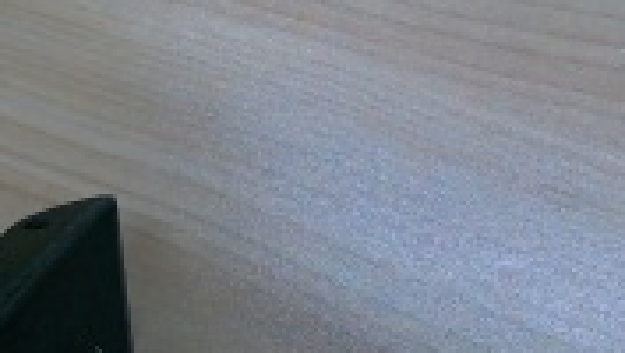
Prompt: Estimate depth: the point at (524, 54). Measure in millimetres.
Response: approx. 124 mm

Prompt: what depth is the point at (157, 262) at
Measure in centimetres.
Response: approx. 11.3 cm

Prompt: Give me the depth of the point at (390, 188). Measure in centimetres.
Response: approx. 11.5 cm

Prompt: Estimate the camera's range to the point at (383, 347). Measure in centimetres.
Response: approx. 10.4 cm

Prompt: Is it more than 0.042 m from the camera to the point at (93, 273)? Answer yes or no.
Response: yes

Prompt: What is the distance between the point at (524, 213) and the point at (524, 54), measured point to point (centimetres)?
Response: approx. 2.9 cm

